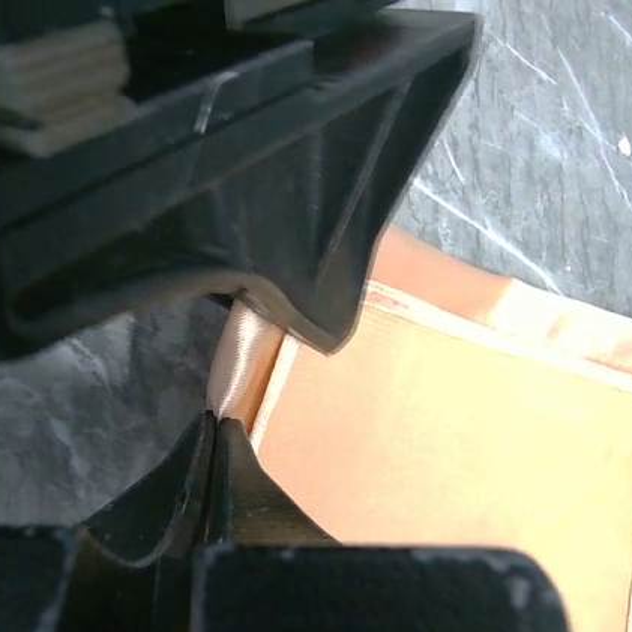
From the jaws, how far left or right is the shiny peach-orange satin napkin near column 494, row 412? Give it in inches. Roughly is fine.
right: 4

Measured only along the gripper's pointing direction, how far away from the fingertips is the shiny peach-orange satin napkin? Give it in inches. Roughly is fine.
2

